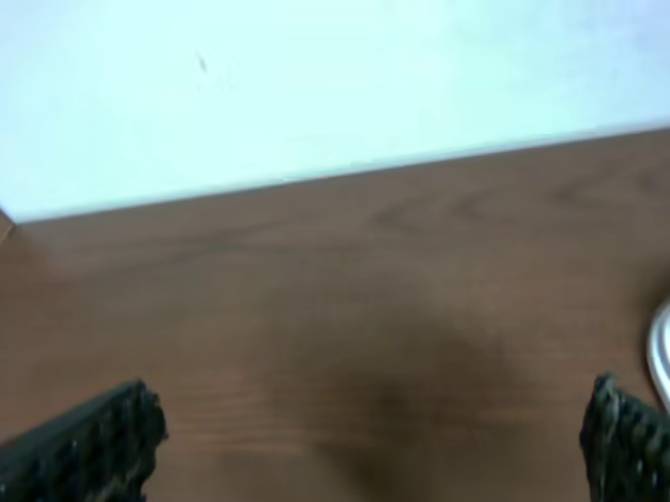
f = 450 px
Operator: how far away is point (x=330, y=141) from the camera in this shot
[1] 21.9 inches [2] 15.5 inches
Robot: 1
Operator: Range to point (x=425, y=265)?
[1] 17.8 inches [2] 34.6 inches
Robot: 1
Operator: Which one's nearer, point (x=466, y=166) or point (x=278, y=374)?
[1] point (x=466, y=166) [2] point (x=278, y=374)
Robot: 2
